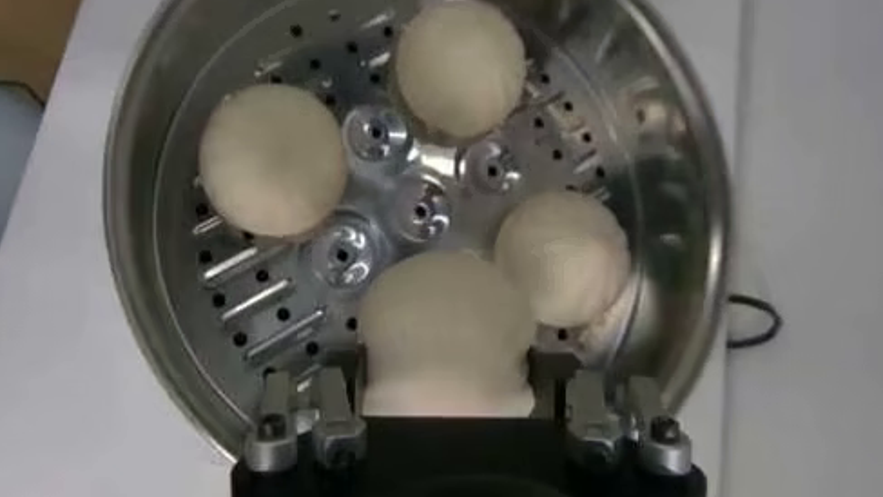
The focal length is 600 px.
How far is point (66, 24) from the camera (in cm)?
114.2
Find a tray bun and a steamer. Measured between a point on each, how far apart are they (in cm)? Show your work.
Tray bun: at (562, 251), depth ≈ 30.7 cm
Steamer: at (140, 156), depth ≈ 25.8 cm
Difference across the image ≈ 20.0 cm
Depth difference = 30.7 - 25.8 = 4.9 cm
Distance = sqrt(difference across the image^2 + depth difference^2) = sqrt(20.0^2 + 4.9^2) = 20.6 cm
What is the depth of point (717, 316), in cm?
28.3
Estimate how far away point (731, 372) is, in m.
0.516
